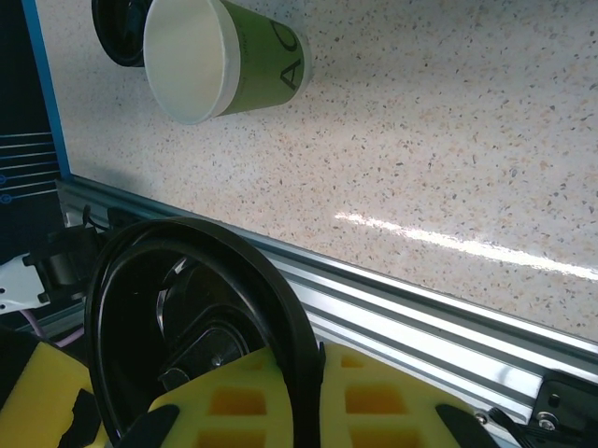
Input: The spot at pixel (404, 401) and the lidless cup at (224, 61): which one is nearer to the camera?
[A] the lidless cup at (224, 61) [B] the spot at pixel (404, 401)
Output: B
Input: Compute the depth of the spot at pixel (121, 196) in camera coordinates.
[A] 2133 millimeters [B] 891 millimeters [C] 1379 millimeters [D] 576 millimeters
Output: D
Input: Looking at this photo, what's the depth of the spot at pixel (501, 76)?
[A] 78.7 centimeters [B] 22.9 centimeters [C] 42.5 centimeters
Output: B
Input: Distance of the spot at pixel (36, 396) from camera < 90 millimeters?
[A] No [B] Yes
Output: A
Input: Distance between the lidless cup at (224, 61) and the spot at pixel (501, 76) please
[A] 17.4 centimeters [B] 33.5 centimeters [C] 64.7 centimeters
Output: A
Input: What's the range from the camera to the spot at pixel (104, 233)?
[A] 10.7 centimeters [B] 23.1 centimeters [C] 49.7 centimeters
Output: C
